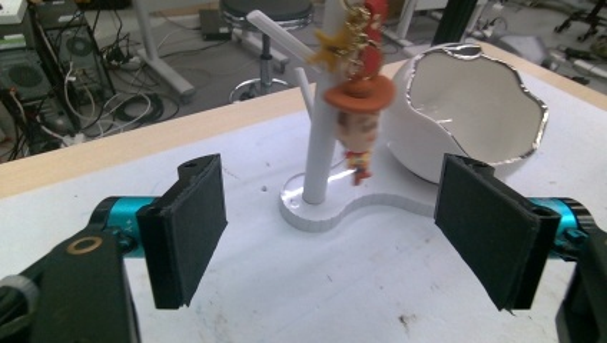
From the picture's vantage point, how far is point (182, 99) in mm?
1427

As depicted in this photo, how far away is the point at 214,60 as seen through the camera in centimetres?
174.5

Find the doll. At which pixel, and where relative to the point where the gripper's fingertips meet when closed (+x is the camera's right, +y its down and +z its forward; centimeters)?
(360, 119), offset (2.5, -3.9, 7.6)

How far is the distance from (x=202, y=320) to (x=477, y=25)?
2.668 metres

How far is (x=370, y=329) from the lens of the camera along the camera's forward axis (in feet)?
0.689

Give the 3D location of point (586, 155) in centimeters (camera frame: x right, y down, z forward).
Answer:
(34.3, -2.0, 37.5)

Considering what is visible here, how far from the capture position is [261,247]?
0.246 m

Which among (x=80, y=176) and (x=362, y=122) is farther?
(x=80, y=176)

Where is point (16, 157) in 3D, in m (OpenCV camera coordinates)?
(-1.020, -0.049, 1.094)

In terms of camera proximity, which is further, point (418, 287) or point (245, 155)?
point (245, 155)

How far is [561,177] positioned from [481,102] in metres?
0.137

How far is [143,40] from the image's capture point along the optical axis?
148.8 centimetres

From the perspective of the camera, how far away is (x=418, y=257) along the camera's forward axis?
0.829 feet

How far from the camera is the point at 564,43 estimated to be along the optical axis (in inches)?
94.19

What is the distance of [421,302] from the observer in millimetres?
227

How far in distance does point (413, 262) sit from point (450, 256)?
0.034 m

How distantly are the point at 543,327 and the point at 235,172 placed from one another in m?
0.275

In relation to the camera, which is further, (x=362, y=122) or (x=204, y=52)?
(x=204, y=52)
